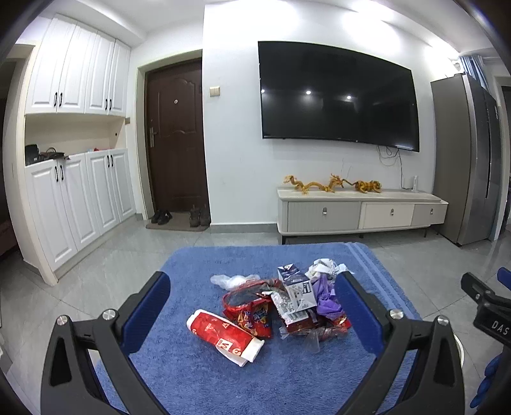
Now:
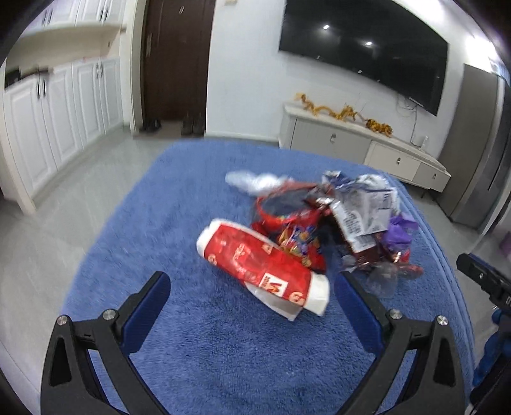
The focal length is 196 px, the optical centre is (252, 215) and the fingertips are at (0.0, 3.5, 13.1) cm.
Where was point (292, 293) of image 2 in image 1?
[234, 349]
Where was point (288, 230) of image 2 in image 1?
[242, 313]
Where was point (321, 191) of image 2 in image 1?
[268, 285]
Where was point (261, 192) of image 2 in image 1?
[232, 288]
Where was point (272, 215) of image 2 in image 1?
[233, 305]
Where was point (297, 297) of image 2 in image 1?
[237, 351]
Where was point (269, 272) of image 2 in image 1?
[222, 338]
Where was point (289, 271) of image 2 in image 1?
[235, 338]
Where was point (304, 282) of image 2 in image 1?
[243, 343]
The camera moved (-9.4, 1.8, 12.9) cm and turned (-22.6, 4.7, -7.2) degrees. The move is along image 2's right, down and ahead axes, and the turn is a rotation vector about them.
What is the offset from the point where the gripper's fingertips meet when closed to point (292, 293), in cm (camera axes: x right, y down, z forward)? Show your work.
Same point in image 1: (234, 349)
Lens distortion: too large to triangulate
Depth: about 14.4 cm
Right of the camera: about 3.1 cm
Down from the camera: about 6.2 cm
Offset = (right, down, depth) - fingertips = (3.1, 6.2, 14.4) - (0.0, 3.5, 13.1) = (3.1, 2.7, 1.3) cm
Between the fingers? no
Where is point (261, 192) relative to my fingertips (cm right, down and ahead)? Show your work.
Same point in image 1: (232, 288)
Lens distortion: small
With the camera's turn undone = (232, 288) rotated by (22.6, -4.7, 7.2) degrees = (213, 204)
Disparity in x = 213 - 261 = -48 px
Pixels from centre = 213 - 252 = -39 px
Depth = (focal length * move right - pixels from centre * move ahead) / disparity = (196 * (-9.4) - (-39) * 12.9) / (-48) = (-1842.4 - (-503.1)) / (-48) = -1339.3 / (-48) = 27.9 cm
Right of the camera = (x - centre x) * depth / focal length = (261 - 252) * 27.9 / 196 = 1.3 cm
Down from the camera = (y - centre y) * depth / focal length = (192 - 215) * 27.9 / 196 = -3.3 cm
Offset = (right, down, depth) - fingertips = (1.3, -3.3, 27.9) - (0.0, 3.5, 13.1) = (1.3, -6.8, 14.8) cm
Between the fingers? no
